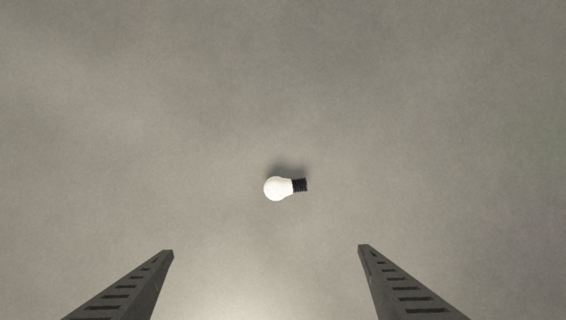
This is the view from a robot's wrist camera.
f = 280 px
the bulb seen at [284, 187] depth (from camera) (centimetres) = 25.2
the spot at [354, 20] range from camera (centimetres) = 28.5
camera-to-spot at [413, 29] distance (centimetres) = 28.8
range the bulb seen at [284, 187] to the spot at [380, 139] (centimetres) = 11.0
